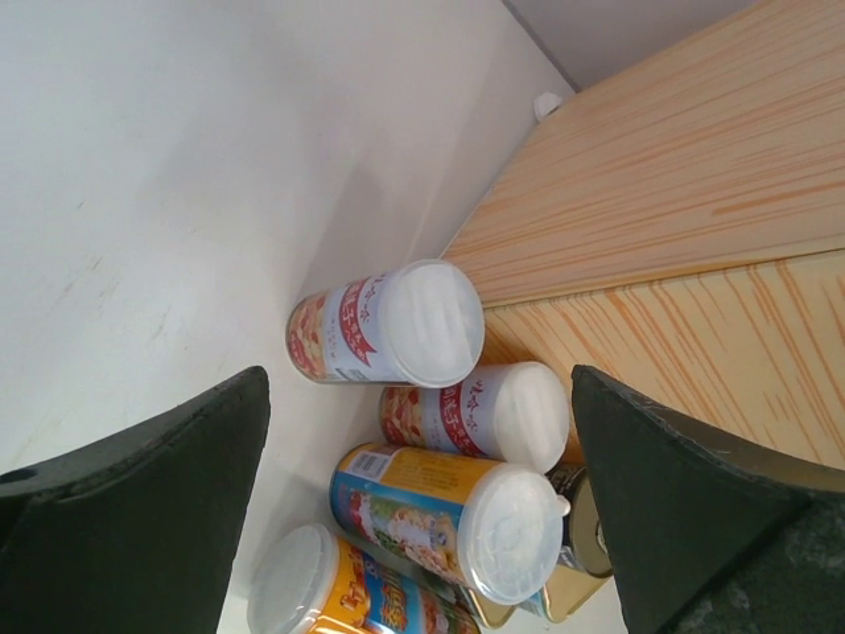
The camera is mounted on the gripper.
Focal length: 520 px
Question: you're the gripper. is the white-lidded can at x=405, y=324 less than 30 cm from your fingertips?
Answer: Yes.

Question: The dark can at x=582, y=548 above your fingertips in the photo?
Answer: No.

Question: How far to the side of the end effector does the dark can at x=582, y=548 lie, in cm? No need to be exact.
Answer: 11 cm right.

